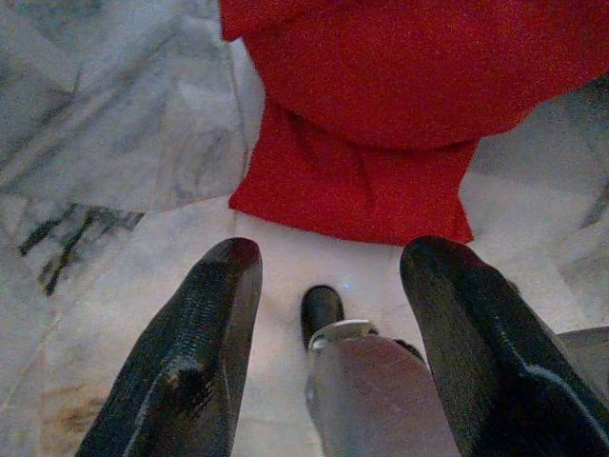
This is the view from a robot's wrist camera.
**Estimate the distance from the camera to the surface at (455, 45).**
32.0 centimetres.

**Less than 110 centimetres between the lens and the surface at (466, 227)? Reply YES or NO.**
YES.

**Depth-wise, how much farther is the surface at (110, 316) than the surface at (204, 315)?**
55.6 centimetres.

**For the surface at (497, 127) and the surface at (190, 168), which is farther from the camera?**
The surface at (190, 168).

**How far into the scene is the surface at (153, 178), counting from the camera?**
63.8 centimetres.

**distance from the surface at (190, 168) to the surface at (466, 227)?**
46.0 centimetres.

